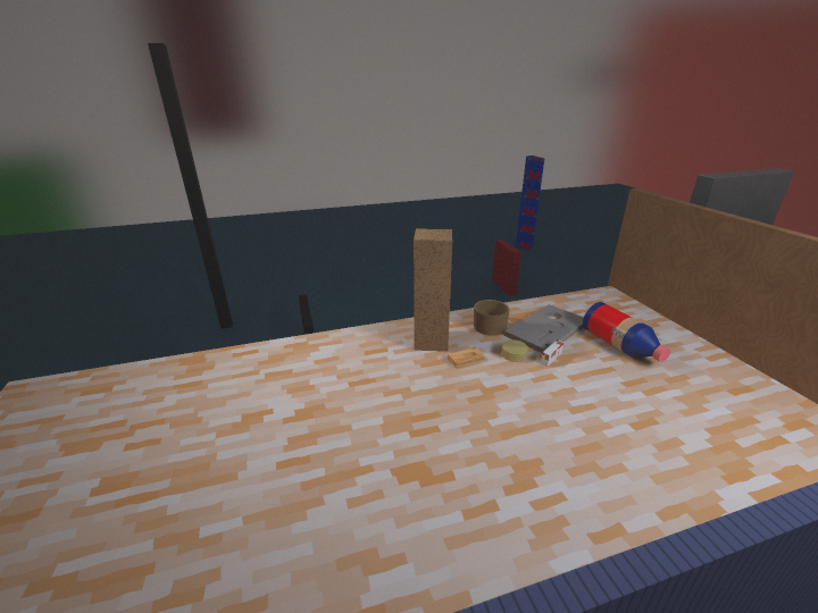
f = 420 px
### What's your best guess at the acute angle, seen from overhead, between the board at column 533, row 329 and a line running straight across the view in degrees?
42 degrees.

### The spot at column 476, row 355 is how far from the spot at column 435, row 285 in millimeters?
162 millimeters.

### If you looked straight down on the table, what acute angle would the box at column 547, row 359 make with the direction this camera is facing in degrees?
43 degrees.

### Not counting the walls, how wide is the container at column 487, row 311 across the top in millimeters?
68 millimeters.

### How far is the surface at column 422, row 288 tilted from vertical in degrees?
0 degrees.

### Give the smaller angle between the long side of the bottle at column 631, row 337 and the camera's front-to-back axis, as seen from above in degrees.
25 degrees.

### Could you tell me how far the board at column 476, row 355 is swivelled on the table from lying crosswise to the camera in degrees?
24 degrees.

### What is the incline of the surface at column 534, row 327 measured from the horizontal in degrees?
0 degrees.

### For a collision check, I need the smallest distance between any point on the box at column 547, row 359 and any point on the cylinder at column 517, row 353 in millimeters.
30 millimeters.

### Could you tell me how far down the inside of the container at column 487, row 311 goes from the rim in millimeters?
47 millimeters.

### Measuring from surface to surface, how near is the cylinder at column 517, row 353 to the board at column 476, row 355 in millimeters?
40 millimeters.

